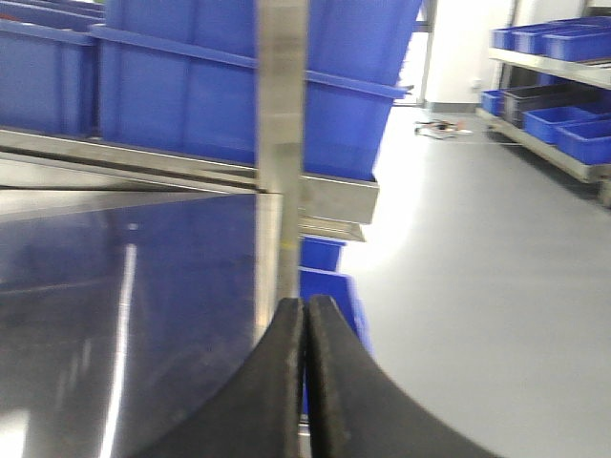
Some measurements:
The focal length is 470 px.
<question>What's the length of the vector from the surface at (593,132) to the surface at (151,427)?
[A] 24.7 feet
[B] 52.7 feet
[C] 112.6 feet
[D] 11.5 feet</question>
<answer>[D]</answer>
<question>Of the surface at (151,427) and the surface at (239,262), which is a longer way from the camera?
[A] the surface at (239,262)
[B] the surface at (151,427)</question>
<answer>[A]</answer>
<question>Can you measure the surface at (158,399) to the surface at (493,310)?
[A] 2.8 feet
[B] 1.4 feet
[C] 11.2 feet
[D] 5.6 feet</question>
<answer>[D]</answer>
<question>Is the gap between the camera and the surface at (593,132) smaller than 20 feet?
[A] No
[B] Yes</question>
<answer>[B]</answer>
